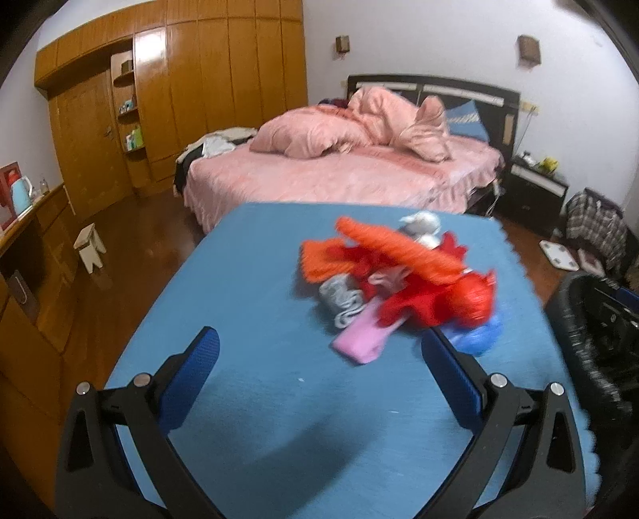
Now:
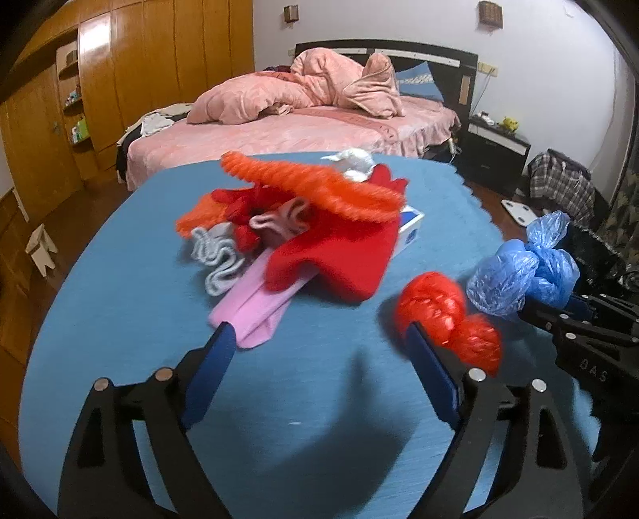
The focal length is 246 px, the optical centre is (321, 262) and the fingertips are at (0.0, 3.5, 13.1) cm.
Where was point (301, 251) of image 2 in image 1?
[404, 301]
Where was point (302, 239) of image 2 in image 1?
[404, 293]
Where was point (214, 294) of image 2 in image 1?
[341, 326]
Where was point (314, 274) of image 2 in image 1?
[409, 315]
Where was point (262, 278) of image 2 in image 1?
[376, 317]
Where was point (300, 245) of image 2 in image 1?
[403, 296]
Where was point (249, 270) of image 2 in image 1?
[364, 311]
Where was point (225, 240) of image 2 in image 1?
[355, 291]
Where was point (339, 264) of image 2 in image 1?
[426, 310]
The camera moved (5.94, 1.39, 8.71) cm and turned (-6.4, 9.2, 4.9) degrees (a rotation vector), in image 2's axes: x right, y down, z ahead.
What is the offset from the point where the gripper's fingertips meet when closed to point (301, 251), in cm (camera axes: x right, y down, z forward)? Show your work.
Same point in image 1: (404, 301)
Lens distortion: too large to triangulate
Depth by eye ≈ 15.4 cm
Right of the camera = (x - centre x) * depth / focal length = (301 - 321) * 15.4 / 246 = -1.3 cm
Down from the camera = (y - centre y) * depth / focal length = (251 - 262) * 15.4 / 246 = -0.7 cm
Offset = (right, down, depth) - fingertips = (-1.3, -0.7, 15.4) - (0.0, 3.5, 13.1) = (-1.3, -4.2, 2.3) cm
Is that point where the fingertips would close? no
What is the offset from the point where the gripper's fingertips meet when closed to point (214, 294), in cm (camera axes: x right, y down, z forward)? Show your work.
Same point in image 1: (341, 326)
Lens distortion: too large to triangulate
Depth by eye ≈ 16.0 cm
Right of the camera ≈ -7.5 cm
Down from the camera ≈ 2.2 cm
Offset = (right, down, depth) - fingertips = (-7.5, 2.2, 16.0) - (0.0, 3.5, 13.1) = (-7.5, -1.3, 2.9) cm
Is that point where the fingertips would close? no
